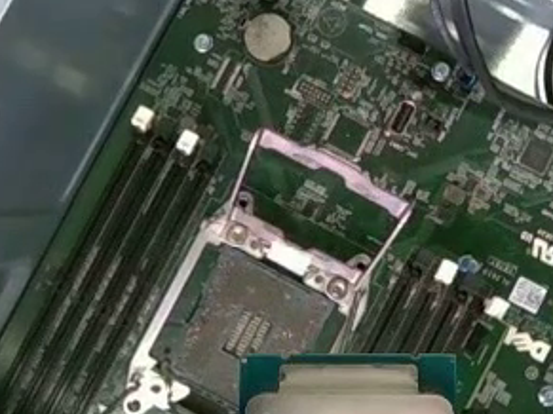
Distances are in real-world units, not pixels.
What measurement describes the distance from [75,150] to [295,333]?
4.50 inches

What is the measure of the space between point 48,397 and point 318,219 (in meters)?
0.133

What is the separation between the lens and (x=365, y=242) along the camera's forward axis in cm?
31.4

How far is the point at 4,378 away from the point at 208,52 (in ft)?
0.522

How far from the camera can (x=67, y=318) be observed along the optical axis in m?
0.315

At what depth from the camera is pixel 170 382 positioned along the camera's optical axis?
316 mm

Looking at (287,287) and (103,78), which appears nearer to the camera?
(103,78)

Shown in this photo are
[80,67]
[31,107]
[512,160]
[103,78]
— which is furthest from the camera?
[512,160]

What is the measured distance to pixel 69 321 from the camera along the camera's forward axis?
316 mm

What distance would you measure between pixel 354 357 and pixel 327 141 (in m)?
0.159

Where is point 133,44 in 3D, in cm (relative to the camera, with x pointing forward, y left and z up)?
(29.7, 5.6, 6.4)

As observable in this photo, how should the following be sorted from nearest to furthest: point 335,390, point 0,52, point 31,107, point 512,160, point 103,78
point 335,390, point 0,52, point 31,107, point 103,78, point 512,160

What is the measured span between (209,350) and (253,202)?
2.48 inches

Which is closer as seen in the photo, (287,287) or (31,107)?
(31,107)

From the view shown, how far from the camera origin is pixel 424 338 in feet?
1.006

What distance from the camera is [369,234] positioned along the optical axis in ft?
1.031

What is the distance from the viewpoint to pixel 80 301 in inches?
12.45

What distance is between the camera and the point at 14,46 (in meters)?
0.187

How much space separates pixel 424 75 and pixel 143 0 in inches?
4.70

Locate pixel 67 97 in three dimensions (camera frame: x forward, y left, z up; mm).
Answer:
(258, 71, 37)

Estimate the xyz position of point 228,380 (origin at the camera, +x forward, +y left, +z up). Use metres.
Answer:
(0.313, 0.019, -0.070)

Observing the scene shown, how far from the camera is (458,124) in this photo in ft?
1.025

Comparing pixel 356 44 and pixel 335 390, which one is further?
pixel 356 44
